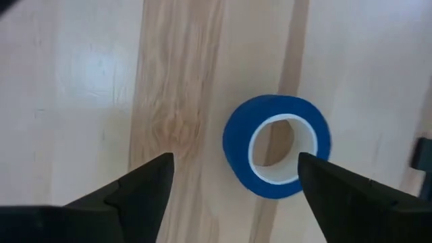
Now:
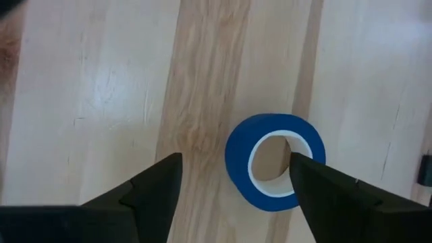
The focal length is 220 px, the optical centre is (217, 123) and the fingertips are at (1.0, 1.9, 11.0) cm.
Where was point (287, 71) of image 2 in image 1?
[274, 48]
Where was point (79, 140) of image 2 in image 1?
[43, 134]
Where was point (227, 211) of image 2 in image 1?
[211, 201]
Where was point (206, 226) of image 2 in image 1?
[188, 218]
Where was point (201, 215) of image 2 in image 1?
[182, 208]
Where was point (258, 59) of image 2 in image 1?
[239, 36]
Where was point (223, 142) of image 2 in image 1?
[203, 130]
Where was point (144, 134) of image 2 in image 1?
[116, 126]
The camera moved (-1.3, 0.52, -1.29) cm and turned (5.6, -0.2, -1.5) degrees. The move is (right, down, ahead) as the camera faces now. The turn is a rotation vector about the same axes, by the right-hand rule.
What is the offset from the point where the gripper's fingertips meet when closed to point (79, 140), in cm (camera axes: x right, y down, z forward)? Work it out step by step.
Match in image 1: (43, 134)
Lens distortion: small
With the camera's turn undone = (43, 134) rotated by (-5.6, 0.2, 1.5) degrees = (42, 151)
Shift in x = 42 - 79 = -37 px
Pixels from centre = 42 - 217 = -175 px
Depth = (focal length × move right - pixels from centre × move ahead) / shift = (220 × (-1.3) - (-175) × (-1.29)) / (-37) = (-286 - 225.75) / (-37) = -511.75 / (-37) = 13.8 cm
Right of the camera ≈ -8.8 cm
Down from the camera ≈ 1.0 cm
Offset = (right, down, depth) - fingertips = (-8.8, 1.0, 13.8) - (1.0, 1.9, 11.0) = (-9.8, -0.9, 2.8) cm
Is that point where the fingertips would close? no
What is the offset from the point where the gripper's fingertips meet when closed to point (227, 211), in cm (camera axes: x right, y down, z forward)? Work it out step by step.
Match in image 1: (211, 201)
Lens distortion: small
With the camera's turn undone = (211, 201) rotated by (-5.6, 0.2, 1.5) degrees = (209, 226)
Shift in x = 209 - 227 = -18 px
Pixels from centre = 209 - 217 = -8 px
Depth = (focal length × move right - pixels from centre × move ahead) / shift = (220 × (-1.3) - (-8) × (-1.29)) / (-18) = (-286 - 10.32) / (-18) = -296.32 / (-18) = 16.5 cm
Right of the camera = (x - centre x) × depth / focal length = (227 - 217) × 16.5 / 220 = 0.8 cm
Down from the camera = (y - centre y) × depth / focal length = (211 - 123) × 16.5 / 220 = 6.6 cm
Offset = (right, down, depth) - fingertips = (0.8, 6.6, 16.5) - (1.0, 1.9, 11.0) = (-0.2, 4.7, 5.5) cm
Is that point where the fingertips would close? no
